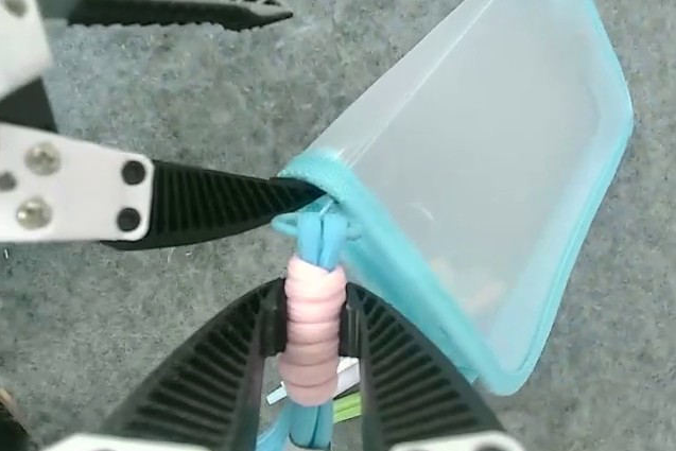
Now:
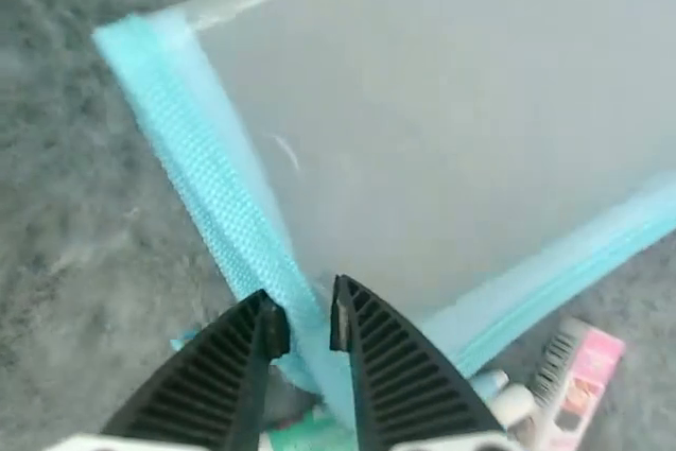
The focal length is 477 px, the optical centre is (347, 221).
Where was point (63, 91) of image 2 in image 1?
[250, 132]
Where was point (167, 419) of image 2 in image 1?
on the gripper
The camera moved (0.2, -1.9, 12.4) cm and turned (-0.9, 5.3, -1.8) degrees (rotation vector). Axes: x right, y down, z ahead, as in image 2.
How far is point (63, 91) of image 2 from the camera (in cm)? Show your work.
In image 1: (250, 132)
Lens distortion: small
Without the rotation = (250, 132) rotated by (0.9, -5.3, 1.8) degrees = (206, 118)
Shift in x = 206 - 63 = 143 px
Pixels from centre = 206 - 347 = -141 px
Depth = (focal length * move right - pixels from centre * move ahead) / shift = (477 * 0.2 - (-141) * 12.4) / 143 = (95.4 - (-1748.4)) / 143 = 1843.8 / 143 = 12.9 cm
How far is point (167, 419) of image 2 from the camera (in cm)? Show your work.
In image 1: it moves with the camera, so can't triangulate
Depth: about 8.2 cm
